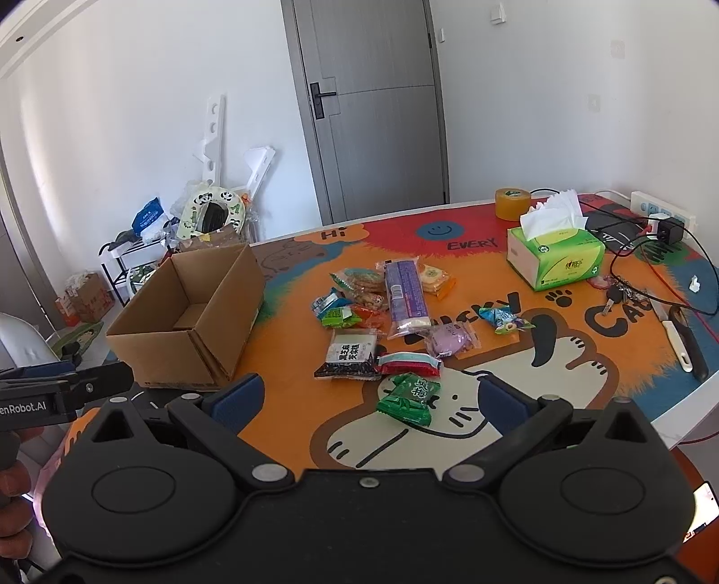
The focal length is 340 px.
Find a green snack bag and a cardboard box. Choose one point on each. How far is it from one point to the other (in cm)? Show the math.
Green snack bag: at (405, 404), depth ≈ 28.8 cm
Cardboard box: at (201, 321), depth ≈ 31.6 cm
Offset across the image ≈ 21.7 cm
Depth offset = 31.6 - 28.8 = 2.8 cm
Distance = sqrt(offset across the image^2 + depth offset^2) = sqrt(21.7^2 + 2.8^2) = 21.9 cm
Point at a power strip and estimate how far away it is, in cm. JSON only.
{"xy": [642, 205], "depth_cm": 55.3}
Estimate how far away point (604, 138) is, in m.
0.674
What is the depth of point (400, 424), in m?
0.300
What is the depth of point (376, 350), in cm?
38.7
